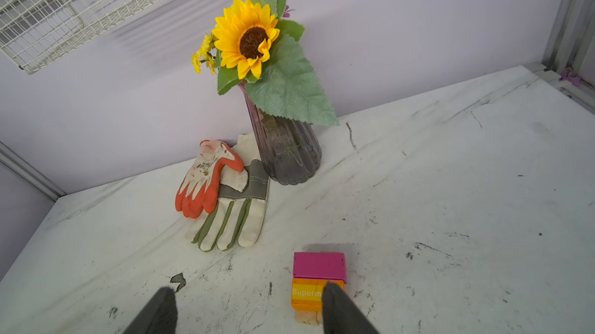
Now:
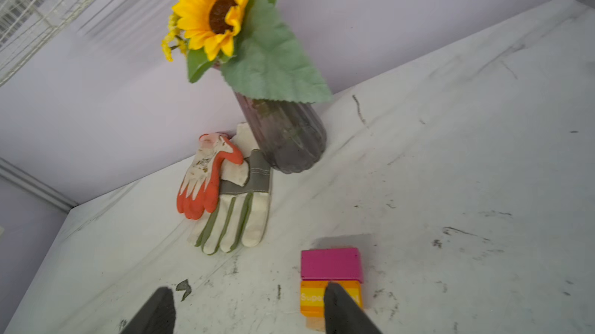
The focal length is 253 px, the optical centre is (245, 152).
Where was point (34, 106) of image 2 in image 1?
[44, 92]
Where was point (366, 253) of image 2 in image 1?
[350, 259]
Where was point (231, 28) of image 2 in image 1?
[260, 55]
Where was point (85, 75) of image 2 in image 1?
[102, 70]
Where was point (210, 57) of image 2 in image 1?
[240, 76]
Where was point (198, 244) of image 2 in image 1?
[195, 241]
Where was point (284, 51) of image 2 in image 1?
[303, 80]
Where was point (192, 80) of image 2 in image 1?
[220, 92]
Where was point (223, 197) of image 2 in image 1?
[222, 200]
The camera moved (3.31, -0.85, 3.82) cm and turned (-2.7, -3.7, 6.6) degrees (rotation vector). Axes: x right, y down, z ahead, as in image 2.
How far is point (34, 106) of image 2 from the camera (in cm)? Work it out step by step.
In image 1: (44, 92)
Lens distortion: small
Without the rotation = (44, 92) rotated by (2.7, 3.7, -6.6) degrees = (62, 104)
Shift in x = 62 - 34 = 28 px
Pixels from centre = 62 - 245 = -183 px
Depth = (focal length · move right - pixels from centre · move ahead) / shift = (253 · 3.31 - (-183) · 3.82) / 28 = (837.43 - (-699.06)) / 28 = 1536.49 / 28 = 54.9 cm
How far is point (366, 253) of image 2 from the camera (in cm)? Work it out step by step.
In image 1: (350, 259)
Lens distortion: small, but non-square pixels can throw off triangulation
Depth ≈ 27.7 cm
